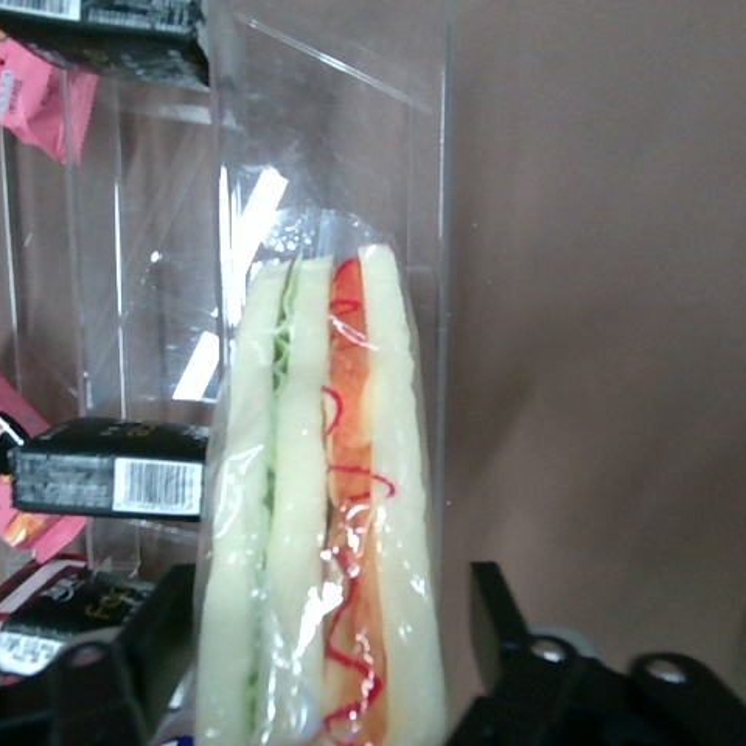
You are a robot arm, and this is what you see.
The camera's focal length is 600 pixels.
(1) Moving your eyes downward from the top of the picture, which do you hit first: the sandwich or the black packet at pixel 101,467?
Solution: the black packet
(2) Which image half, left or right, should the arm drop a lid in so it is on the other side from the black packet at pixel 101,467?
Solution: right
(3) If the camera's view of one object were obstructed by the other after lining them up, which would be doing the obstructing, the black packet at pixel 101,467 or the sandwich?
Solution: the sandwich
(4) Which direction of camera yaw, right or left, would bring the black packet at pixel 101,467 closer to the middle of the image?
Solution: left
